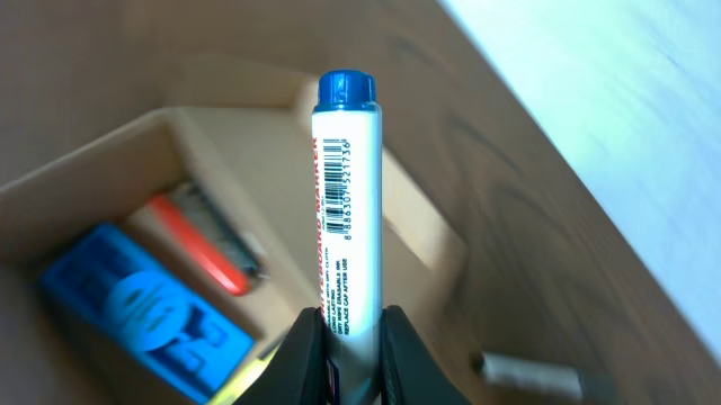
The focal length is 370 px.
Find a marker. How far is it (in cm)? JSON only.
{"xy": [346, 113], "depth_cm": 6.7}
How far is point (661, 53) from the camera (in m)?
0.33
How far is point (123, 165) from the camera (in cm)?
23.5
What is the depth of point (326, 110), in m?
0.07
